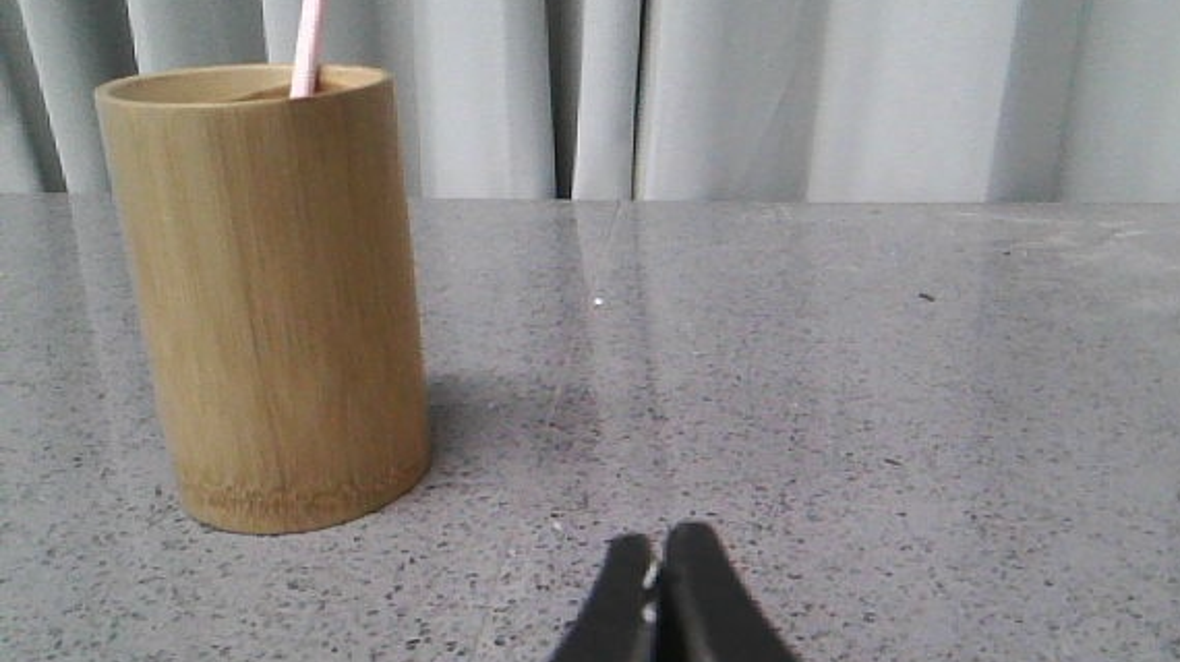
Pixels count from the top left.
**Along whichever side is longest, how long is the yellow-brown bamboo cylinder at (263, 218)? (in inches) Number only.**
5.9

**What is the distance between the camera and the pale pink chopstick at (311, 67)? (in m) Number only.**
0.329

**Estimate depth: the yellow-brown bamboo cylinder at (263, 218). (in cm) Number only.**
27.2

